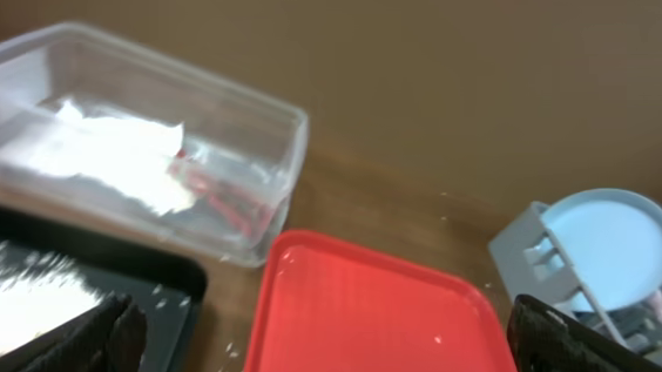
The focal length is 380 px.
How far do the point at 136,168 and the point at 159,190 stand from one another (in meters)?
0.038

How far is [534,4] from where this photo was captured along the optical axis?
0.540m

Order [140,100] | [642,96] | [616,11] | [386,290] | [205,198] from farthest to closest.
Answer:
[642,96] > [616,11] > [140,100] > [386,290] > [205,198]

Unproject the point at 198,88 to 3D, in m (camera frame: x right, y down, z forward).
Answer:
(-0.172, -0.127, 0.491)

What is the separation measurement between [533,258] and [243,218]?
1.332 ft

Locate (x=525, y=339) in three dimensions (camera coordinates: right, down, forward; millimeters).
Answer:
(45, 35, 88)

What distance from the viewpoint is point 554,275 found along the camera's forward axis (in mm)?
496

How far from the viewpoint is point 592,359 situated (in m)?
0.066

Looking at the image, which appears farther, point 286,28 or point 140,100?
point 286,28

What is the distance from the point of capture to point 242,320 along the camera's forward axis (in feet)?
1.190

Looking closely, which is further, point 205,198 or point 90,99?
point 90,99

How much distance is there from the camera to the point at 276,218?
1.548ft

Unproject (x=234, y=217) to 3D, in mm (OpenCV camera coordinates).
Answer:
(-104, 34, 407)

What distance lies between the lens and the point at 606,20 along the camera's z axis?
549 millimetres

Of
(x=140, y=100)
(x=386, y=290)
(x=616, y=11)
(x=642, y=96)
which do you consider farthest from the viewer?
(x=642, y=96)

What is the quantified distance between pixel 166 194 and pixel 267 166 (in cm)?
16.8

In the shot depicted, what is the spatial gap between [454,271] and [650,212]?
25.4 centimetres

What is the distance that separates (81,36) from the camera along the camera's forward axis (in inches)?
17.77

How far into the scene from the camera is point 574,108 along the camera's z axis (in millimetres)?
632

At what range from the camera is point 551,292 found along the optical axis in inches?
19.37

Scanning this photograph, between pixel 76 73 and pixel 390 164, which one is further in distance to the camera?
pixel 390 164

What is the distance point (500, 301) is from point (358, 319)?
0.242 meters

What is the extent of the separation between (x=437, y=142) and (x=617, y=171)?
0.347 meters
